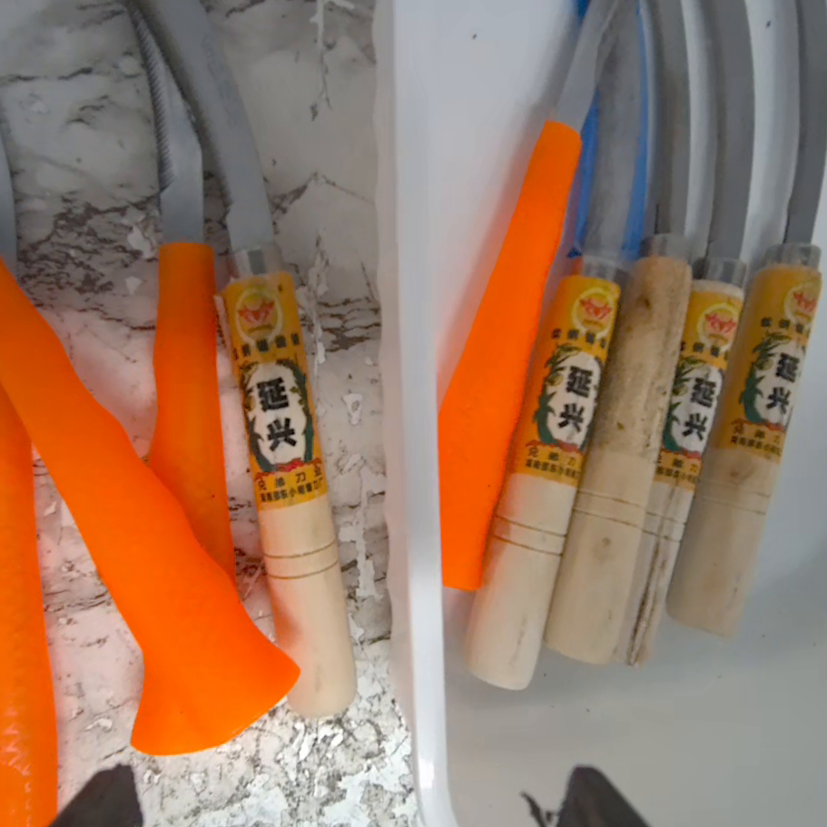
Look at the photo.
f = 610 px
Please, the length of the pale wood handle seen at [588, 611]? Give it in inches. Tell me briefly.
The estimate for the length of the pale wood handle seen at [588, 611] is 5.0 inches.
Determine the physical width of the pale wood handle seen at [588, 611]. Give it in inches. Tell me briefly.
To grasp the pale wood handle seen at [588, 611], the gripper must open about 0.8 inches.
